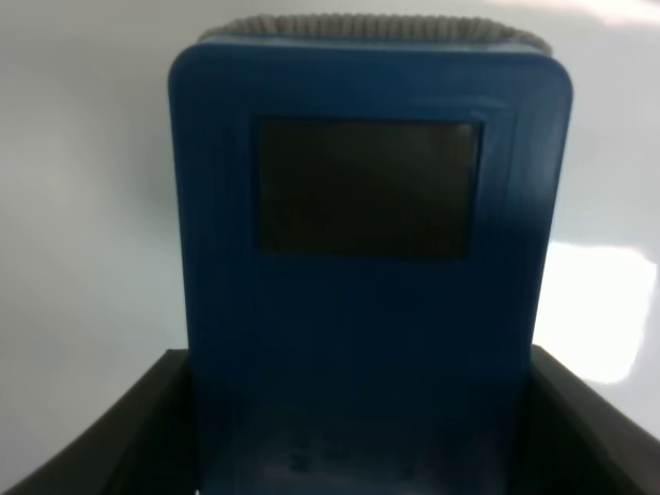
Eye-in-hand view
> How far off is the eraser at (x=368, y=312) from whoever took this picture? A rough figure will do. Don't use digits.
Eleven centimetres.
> Is the surface at (x=322, y=404) in front of the surface at (x=167, y=142), as seen from the camera?
Yes.
> Which is the more distant of the surface at (x=56, y=222) and the surface at (x=208, y=184)?
The surface at (x=56, y=222).
> If I'm looking through this camera, how far away is the surface at (x=648, y=163)? A rough figure will do. Don't use digits.
Twenty-two centimetres.
> Estimate the camera's range to the surface at (x=448, y=105). A rough figure will do. Don't use digits.
Nine centimetres.
